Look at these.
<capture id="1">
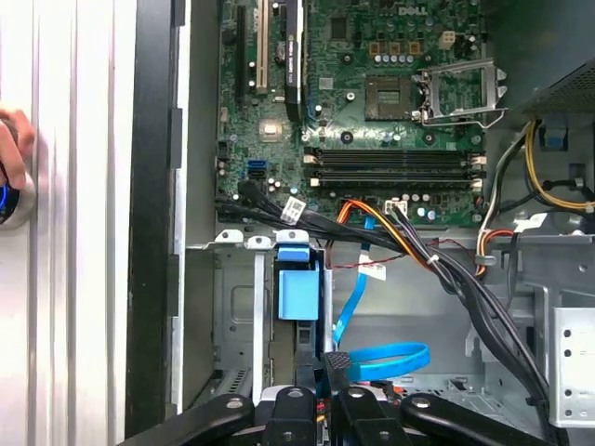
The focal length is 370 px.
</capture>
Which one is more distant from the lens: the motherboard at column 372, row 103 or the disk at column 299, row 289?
The motherboard is further away.

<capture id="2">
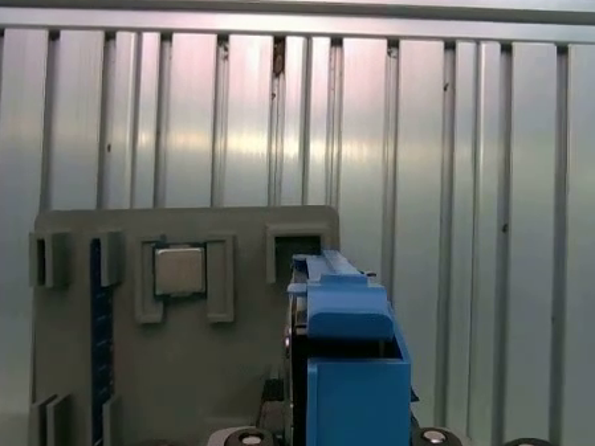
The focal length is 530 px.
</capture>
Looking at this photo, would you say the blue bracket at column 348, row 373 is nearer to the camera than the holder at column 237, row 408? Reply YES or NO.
YES

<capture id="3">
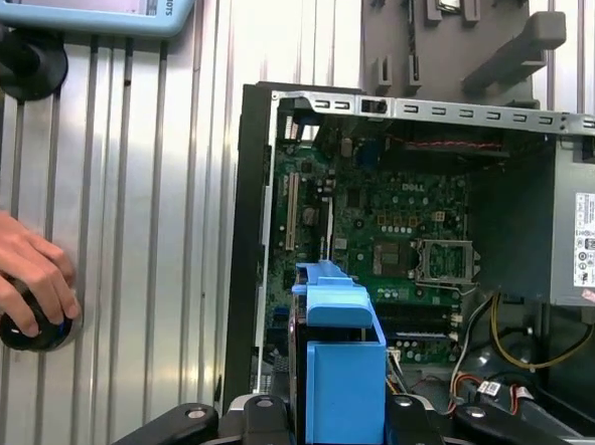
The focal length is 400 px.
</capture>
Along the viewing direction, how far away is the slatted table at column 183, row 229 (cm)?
Its depth is about 46.7 centimetres.

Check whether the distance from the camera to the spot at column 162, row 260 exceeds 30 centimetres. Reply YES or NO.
YES

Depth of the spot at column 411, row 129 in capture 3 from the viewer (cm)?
Close to 32.1 centimetres.

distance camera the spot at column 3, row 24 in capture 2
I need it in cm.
Its depth is about 36.5 centimetres.

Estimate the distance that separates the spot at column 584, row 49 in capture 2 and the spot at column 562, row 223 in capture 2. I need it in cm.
It comes to 12.4 centimetres.

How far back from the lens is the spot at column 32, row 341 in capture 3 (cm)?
40.4 centimetres, roughly.

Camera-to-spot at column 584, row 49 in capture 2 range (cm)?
The spot at column 584, row 49 in capture 2 sits about 36.4 centimetres away.

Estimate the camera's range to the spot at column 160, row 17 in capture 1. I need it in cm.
The spot at column 160, row 17 in capture 1 sits about 18.8 centimetres away.

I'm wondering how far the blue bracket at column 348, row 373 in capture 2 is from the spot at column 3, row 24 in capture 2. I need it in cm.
~37.8 centimetres

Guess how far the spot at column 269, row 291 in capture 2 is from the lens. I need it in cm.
Looks like 35.7 centimetres.

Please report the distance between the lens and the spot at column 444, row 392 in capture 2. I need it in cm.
36.8 centimetres.

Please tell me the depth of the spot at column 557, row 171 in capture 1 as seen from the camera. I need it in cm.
I'd say 34.2 centimetres.

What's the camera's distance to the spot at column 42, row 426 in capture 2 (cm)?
About 34.0 centimetres from the camera.

